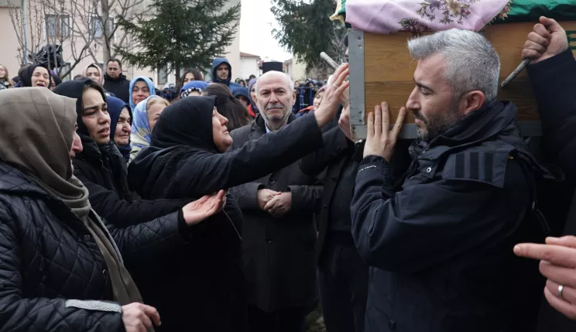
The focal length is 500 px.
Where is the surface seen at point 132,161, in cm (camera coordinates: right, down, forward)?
(-83, -2, 271)

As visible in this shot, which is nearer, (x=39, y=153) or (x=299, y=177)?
(x=39, y=153)

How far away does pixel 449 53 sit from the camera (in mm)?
1764

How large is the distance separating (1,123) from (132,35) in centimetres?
1754

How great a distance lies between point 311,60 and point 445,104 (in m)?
27.7

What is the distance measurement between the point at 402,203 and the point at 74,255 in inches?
48.9

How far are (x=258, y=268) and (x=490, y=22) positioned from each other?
85.9 inches

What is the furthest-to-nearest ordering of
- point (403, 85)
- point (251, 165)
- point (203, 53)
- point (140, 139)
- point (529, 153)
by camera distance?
1. point (203, 53)
2. point (140, 139)
3. point (251, 165)
4. point (403, 85)
5. point (529, 153)

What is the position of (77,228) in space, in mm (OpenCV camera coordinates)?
(-827, 247, 2004)

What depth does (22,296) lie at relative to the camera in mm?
1743

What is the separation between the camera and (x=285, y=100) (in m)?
3.87

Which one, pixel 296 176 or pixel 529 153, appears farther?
pixel 296 176

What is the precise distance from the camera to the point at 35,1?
17793 mm

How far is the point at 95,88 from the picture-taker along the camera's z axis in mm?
2974

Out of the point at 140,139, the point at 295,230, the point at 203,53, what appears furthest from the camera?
the point at 203,53

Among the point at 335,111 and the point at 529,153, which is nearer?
the point at 529,153

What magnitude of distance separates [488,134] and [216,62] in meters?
6.70

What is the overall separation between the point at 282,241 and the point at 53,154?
1.80 m

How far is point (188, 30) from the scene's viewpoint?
17580 mm

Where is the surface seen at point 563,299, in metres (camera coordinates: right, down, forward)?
(0.66, 0.32, 1.18)

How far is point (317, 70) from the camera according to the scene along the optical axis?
3015 centimetres

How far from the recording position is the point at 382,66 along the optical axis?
2.03m

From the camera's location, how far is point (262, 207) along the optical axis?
11.0 ft
